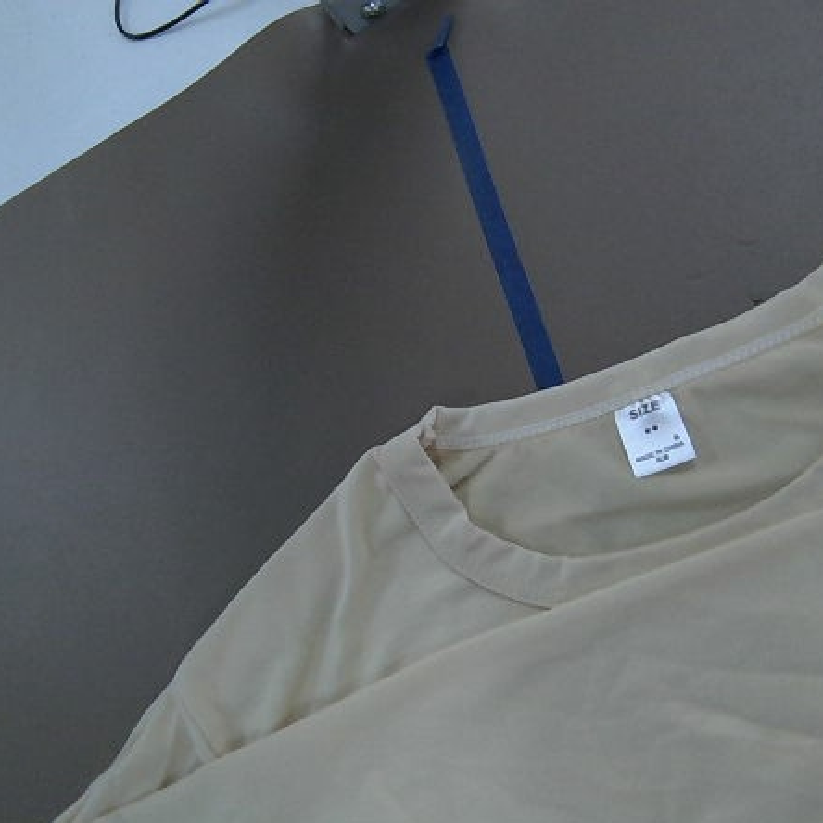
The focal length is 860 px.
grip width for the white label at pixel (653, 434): 21 mm
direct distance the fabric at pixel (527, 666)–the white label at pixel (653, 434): 89 mm
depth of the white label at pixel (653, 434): 289 mm
